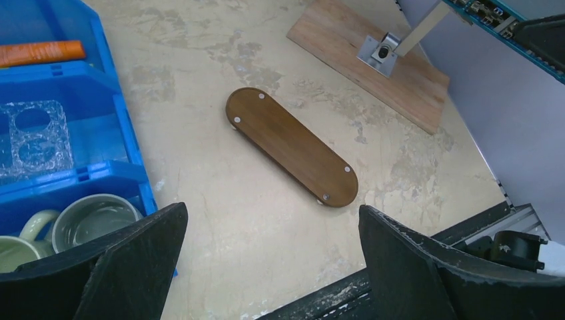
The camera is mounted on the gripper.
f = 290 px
<question>Checking: how far is the spot at pixel (546,224) from my camera right now, in metres? A rough figure will do. Number only.</question>
<answer>0.71</answer>
<question>Which is farther out, the spot at pixel (61,159) or the spot at pixel (170,152)?</question>
<answer>spot at pixel (170,152)</answer>
<question>I need the actual distance from the spot at pixel (61,159) to the spot at pixel (106,149), not the on-screen one. (in metres) A rough figure will do. Number only.</question>
<answer>0.10</answer>
<question>In terms of distance to the camera, which is greater: the spot at pixel (106,149) or the spot at pixel (504,207)?</question>
<answer>spot at pixel (504,207)</answer>
<question>Can you estimate how far the spot at pixel (170,152) is from the spot at pixel (109,185), in metres? A rough figure will do. Number only.</question>
<answer>0.14</answer>
<question>Along the viewing direction, how far away is the spot at pixel (429,145), in metres? A rough figure will do. Number only.</question>
<answer>0.71</answer>
